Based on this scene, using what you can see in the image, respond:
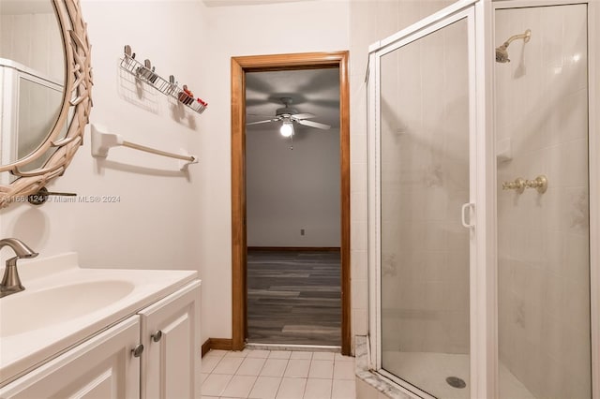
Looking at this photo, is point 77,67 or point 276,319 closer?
point 77,67

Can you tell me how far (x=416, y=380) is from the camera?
5.17 ft

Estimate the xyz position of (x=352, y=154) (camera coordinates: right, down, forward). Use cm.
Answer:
(35, -30, 230)

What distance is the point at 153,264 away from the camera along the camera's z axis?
1773 millimetres

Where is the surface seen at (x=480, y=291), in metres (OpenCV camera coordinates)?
(0.67, 0.34, 1.30)

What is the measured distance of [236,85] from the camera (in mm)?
2424

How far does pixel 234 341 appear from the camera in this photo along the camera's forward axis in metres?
2.41

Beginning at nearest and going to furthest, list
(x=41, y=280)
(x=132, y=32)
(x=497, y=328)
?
(x=41, y=280) < (x=497, y=328) < (x=132, y=32)

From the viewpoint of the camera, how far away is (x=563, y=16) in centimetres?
141

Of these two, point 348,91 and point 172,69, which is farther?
point 348,91

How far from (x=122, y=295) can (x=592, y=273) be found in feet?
5.62

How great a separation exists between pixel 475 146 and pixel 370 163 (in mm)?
627

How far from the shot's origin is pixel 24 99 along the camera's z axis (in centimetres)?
104

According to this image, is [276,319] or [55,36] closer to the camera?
[55,36]

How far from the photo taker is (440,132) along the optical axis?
1562mm

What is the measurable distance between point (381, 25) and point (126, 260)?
2.06 metres

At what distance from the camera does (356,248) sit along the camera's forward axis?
2289 mm

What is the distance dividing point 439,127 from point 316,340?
1752 mm

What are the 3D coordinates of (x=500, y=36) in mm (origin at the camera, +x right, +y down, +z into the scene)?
(775, -629, 1350)

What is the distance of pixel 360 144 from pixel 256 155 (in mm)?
4738

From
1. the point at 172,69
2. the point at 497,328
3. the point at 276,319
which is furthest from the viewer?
the point at 276,319

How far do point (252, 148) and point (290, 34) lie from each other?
14.8 ft

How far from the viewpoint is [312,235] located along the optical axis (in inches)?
263
